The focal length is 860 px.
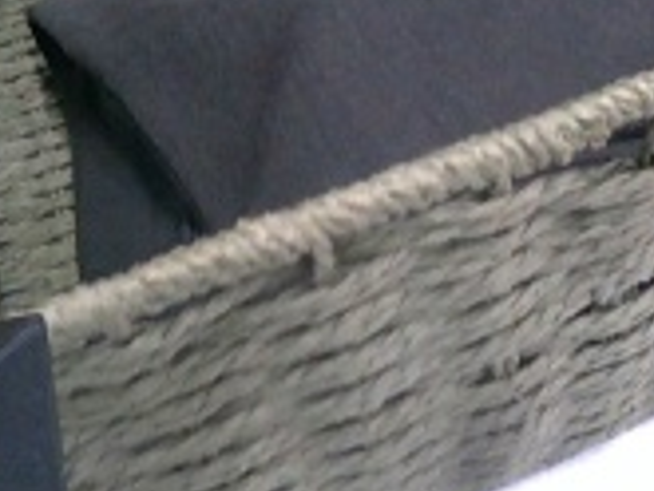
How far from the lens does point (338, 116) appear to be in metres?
0.182

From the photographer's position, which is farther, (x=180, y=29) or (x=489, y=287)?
(x=180, y=29)

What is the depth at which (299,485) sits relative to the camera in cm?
16.4

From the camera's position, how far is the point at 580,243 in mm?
138

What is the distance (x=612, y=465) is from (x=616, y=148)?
108 mm

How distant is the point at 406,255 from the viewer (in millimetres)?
127

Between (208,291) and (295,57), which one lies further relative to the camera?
(295,57)

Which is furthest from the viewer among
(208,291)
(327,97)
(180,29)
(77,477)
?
(180,29)

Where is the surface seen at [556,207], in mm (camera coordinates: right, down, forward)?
(36, -6, 132)

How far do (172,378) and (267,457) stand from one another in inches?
1.24

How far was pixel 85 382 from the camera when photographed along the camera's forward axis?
0.121 meters

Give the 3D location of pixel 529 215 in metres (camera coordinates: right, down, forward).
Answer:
(0.031, -0.004, 0.130)

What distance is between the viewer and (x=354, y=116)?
0.181 meters

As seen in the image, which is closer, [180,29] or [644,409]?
[644,409]

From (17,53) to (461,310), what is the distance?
0.241 metres

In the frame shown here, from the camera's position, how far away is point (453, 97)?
0.178 meters

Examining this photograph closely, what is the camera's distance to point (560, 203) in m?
0.131

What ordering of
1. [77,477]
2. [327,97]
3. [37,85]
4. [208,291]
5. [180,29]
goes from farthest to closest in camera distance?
[37,85] > [180,29] > [327,97] > [77,477] > [208,291]

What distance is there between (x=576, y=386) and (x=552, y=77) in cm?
6.6

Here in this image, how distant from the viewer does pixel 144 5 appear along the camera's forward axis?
24.4 cm

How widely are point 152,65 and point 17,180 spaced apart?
0.087 meters

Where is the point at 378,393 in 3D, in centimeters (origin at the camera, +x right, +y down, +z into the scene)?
(0.9, 2.5, 14.6)

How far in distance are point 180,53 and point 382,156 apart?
0.079 m
